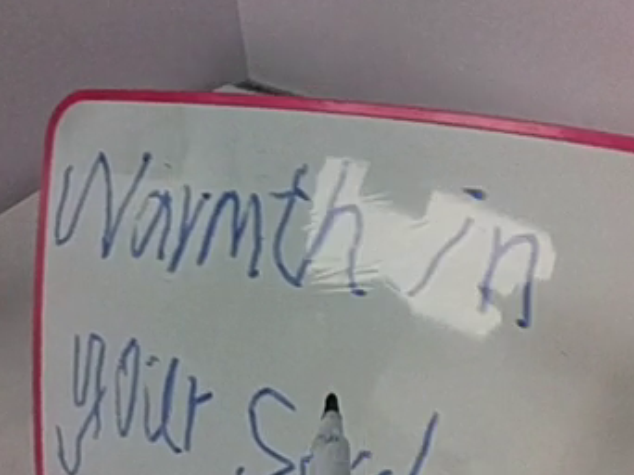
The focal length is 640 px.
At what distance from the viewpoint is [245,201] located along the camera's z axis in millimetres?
265

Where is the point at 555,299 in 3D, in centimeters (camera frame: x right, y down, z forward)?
(8.6, 2.2, 22.0)

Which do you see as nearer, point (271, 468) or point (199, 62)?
point (271, 468)

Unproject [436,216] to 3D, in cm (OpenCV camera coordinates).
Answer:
(4.4, -0.8, 23.5)

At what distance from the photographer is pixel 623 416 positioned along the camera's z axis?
0.213 m

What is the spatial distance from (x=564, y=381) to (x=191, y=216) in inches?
6.63

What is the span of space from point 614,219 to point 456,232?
5.8cm

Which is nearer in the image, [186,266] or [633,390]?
[633,390]

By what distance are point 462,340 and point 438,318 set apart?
0.013 m

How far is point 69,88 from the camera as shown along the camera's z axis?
73.2 cm

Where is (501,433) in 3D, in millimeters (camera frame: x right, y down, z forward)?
(71, 75, 231)

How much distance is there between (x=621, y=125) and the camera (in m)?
0.558

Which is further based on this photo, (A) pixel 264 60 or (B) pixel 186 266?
(A) pixel 264 60

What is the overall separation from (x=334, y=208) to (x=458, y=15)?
1.512ft

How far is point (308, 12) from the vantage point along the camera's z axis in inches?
30.61

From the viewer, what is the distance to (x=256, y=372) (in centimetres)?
27.0

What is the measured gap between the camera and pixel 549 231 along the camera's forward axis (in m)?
0.219

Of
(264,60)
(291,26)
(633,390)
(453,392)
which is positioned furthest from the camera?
(264,60)

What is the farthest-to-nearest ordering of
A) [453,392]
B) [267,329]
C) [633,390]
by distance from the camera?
[267,329] > [453,392] > [633,390]

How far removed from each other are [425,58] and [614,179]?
51.2cm

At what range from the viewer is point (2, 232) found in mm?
665

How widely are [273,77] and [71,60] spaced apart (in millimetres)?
292

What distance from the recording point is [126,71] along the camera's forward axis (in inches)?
30.87
